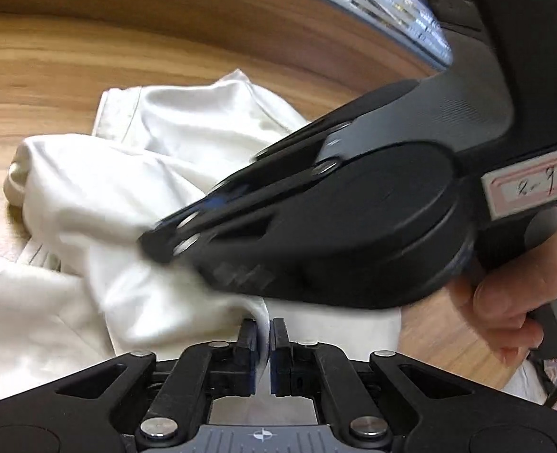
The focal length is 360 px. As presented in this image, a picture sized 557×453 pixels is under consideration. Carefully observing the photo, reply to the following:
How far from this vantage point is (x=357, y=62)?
54.4cm

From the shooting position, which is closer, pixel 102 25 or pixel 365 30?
pixel 102 25

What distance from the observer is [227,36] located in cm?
41.2

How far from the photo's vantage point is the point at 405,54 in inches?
22.24

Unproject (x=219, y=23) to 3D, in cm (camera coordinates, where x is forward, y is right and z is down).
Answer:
(38.7, -7.3, -25.8)

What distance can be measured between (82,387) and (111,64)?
13.52 inches

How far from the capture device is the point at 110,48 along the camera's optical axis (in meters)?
0.321

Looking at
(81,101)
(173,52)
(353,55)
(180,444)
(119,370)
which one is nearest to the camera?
(180,444)

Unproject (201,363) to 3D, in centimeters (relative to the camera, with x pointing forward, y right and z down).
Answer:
(8.6, -2.0, 3.6)

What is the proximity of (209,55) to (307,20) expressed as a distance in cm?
14.9

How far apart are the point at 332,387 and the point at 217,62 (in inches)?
16.61

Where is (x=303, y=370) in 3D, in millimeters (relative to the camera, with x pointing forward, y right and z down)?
(97, 8, 42)

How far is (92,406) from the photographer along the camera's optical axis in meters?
0.059

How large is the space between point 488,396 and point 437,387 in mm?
15

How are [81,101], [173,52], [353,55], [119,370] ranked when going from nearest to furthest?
[119,370] < [81,101] < [173,52] < [353,55]

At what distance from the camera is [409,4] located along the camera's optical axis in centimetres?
46.5

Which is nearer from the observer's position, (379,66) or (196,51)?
(196,51)

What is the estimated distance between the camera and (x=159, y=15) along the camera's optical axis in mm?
341

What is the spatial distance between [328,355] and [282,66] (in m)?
0.488

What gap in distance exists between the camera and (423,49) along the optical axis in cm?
57.2

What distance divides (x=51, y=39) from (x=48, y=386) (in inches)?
14.90

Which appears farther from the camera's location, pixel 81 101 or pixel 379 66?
pixel 379 66

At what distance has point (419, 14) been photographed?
0.490m
